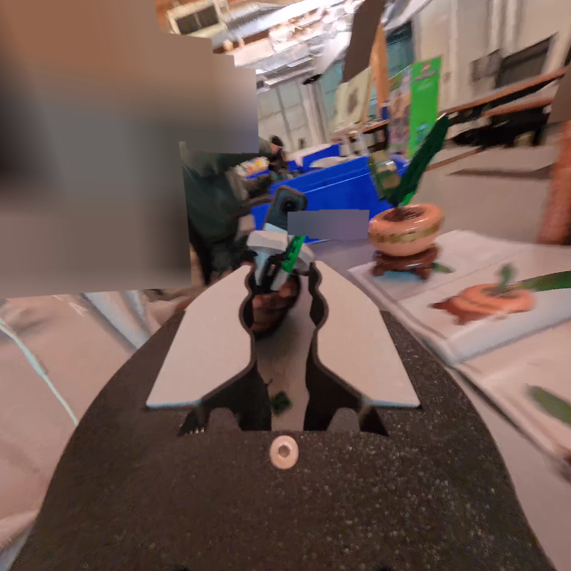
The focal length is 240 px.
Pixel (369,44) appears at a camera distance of 91.3 cm.
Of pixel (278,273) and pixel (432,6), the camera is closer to pixel (278,273).
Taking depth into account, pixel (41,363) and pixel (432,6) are 720.8 cm apart.
